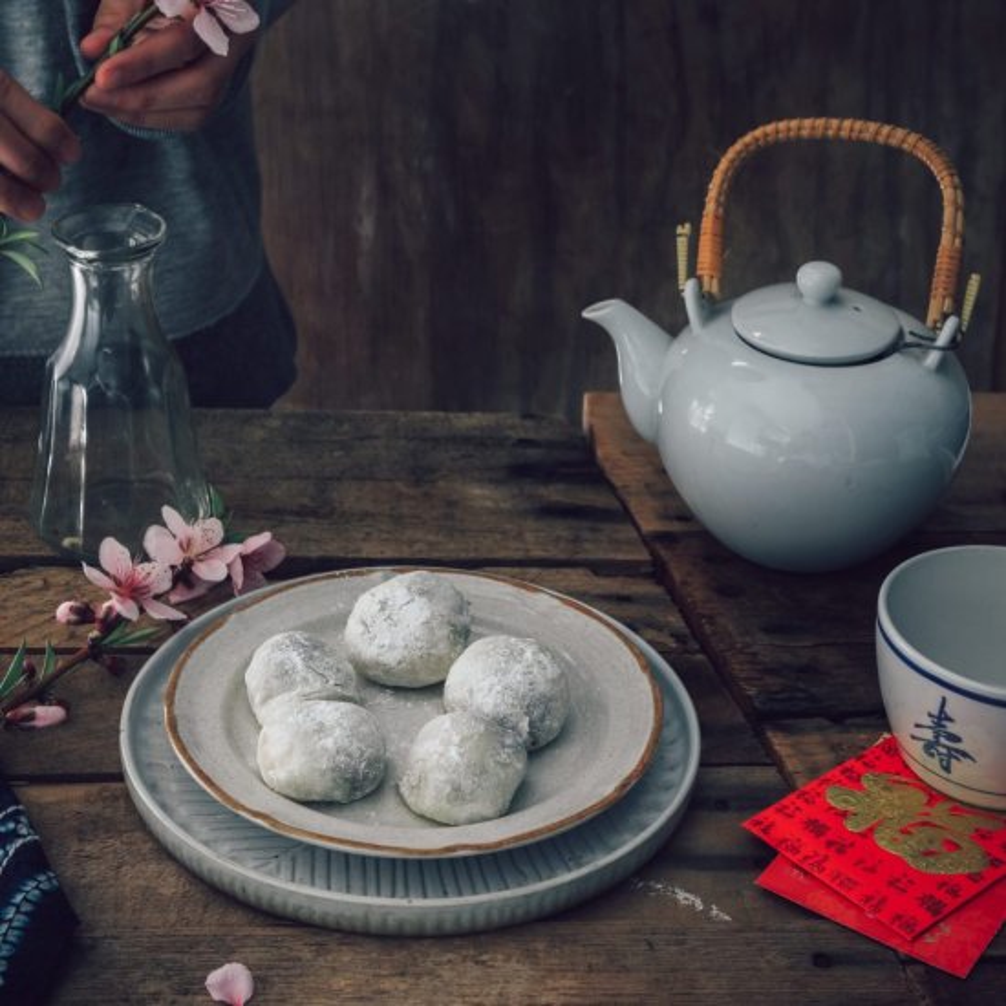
A gripper closing on the wicker handle wrapping needs an opening of about twelve centimetres.
The span of the glass bottle along its longest direction is seventeen centimetres.
The depth of the white teapot is one hundred three centimetres.
The real width of the white teapot is roughly twenty-one centimetres.
The real-world distance between the wicker handle wrapping at (x=853, y=134) and the white teapot at (x=803, y=390) is approximately thirteen centimetres.
Of the wicker handle wrapping and the ceramic plate at (x=383, y=877), the one in front from the camera's view is the ceramic plate.
From where the picture was taken, the glass bottle is about one hundred four centimetres away.
